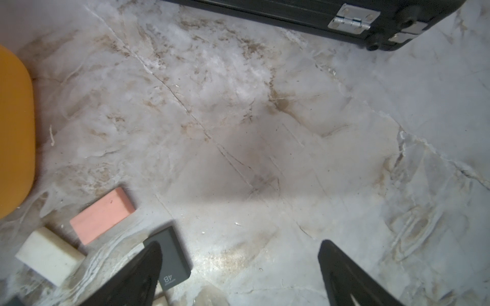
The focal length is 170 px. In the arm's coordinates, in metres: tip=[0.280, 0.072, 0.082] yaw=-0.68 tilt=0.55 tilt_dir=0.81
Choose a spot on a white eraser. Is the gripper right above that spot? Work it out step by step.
White eraser: at (51, 257)
Where the gripper would land: (238, 215)
Error right in the picture: about -0.156 m
Error up in the picture: about -0.027 m
Picture right, in the arm's axes = (cos(yaw), sin(yaw)) = (cos(-0.68), sin(-0.68)) = (0.778, -0.629)
Picture up, in the arm's axes = (-sin(yaw), cos(yaw)) = (0.629, 0.778)
Move = error right * picture right + error up * picture up = -0.156 * (0.778, -0.629) + (-0.027) * (0.629, 0.778) = (-0.138, 0.077) m
Target = tip + move = (0.280, 0.072) + (-0.138, 0.077) = (0.142, 0.149) m
Length of the move = sqrt((-0.138)^2 + 0.077^2) = 0.158 m
Lined up (within 0.02 m)? 0.158 >= 0.02, so no
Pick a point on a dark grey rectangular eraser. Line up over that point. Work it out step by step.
Dark grey rectangular eraser: at (176, 270)
Where the gripper would land: (238, 215)
Error right in the picture: about -0.054 m
Error up in the picture: about -0.040 m
Picture right, in the arm's axes = (cos(yaw), sin(yaw)) = (cos(-0.68), sin(-0.68)) = (0.778, -0.629)
Picture up, in the arm's axes = (-sin(yaw), cos(yaw)) = (0.629, 0.778)
Move = error right * picture right + error up * picture up = -0.054 * (0.778, -0.629) + (-0.040) * (0.629, 0.778) = (-0.067, 0.003) m
Target = tip + move = (0.280, 0.072) + (-0.067, 0.003) = (0.213, 0.075) m
Length of the move = sqrt((-0.067)^2 + 0.003^2) = 0.067 m
Lined up already (within 0.02 m)? 0.067 >= 0.02, so no
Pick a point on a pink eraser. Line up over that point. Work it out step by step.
Pink eraser: at (106, 213)
Where the gripper would land: (238, 215)
Error right in the picture: about -0.115 m
Error up in the picture: about 0.006 m
Picture right, in the arm's axes = (cos(yaw), sin(yaw)) = (cos(-0.68), sin(-0.68)) = (0.778, -0.629)
Picture up, in the arm's axes = (-sin(yaw), cos(yaw)) = (0.629, 0.778)
Move = error right * picture right + error up * picture up = -0.115 * (0.778, -0.629) + 0.006 * (0.629, 0.778) = (-0.086, 0.077) m
Target = tip + move = (0.280, 0.072) + (-0.086, 0.077) = (0.194, 0.149) m
Length of the move = sqrt((-0.086)^2 + 0.077^2) = 0.115 m
Lined up already (within 0.02 m)? 0.115 >= 0.02, so no
